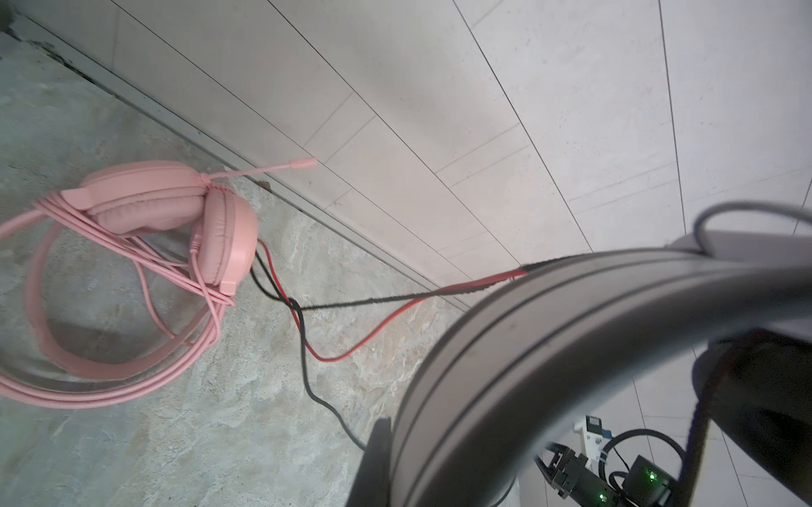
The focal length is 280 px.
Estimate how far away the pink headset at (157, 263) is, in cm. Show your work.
Physical size ≈ 19.5 cm
Edge pixels: (156, 161), (160, 386)
Size in pixels = sqrt((160 - 156)^2 + (386 - 161)^2) = 225 px
Distance from the camera = focal length * physical size / size in pixels = 280 * 19.5 / 225 = 24.3 cm
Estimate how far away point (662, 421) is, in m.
0.695
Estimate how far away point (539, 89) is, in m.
0.315
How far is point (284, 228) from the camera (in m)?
0.444
